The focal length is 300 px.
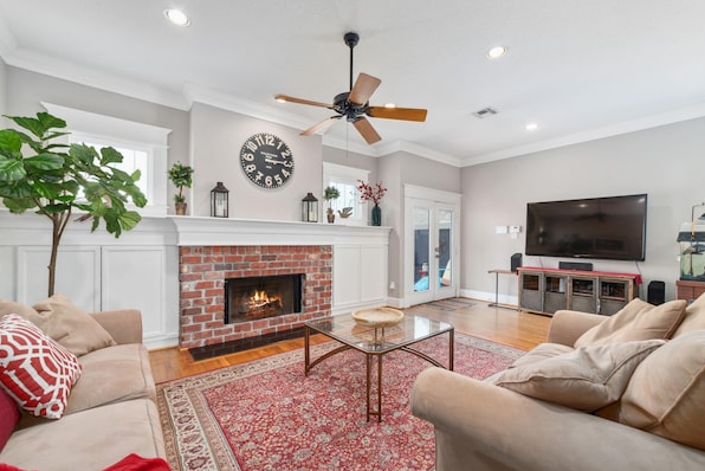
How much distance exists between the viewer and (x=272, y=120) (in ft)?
12.0

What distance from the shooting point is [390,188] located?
490 cm

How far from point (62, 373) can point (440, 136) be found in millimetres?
4685

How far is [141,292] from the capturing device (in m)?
2.92

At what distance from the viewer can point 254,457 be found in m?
1.52

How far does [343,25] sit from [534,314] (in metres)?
4.39

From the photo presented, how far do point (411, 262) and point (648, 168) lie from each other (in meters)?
3.29

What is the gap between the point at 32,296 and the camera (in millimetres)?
2475

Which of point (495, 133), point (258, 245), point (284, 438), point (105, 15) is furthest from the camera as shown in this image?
point (495, 133)

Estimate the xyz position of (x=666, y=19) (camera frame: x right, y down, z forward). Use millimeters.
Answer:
(2215, -1519, 2190)

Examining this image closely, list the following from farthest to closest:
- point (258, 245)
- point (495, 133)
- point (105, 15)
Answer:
point (495, 133), point (258, 245), point (105, 15)

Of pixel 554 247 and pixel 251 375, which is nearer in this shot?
pixel 251 375

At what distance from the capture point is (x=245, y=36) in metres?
2.40

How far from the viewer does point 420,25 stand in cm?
227

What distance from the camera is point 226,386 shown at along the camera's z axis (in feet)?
7.34

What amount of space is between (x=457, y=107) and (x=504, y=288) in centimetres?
318

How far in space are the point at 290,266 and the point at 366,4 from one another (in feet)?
8.88

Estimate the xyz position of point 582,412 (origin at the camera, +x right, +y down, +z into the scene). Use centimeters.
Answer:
(69, 53, 90)

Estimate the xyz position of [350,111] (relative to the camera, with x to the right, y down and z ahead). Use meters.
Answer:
(-0.01, -0.95, 2.36)

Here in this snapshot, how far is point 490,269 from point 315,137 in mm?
3726

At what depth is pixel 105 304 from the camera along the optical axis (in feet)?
9.02

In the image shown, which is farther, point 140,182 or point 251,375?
point 140,182

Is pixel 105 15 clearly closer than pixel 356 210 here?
Yes
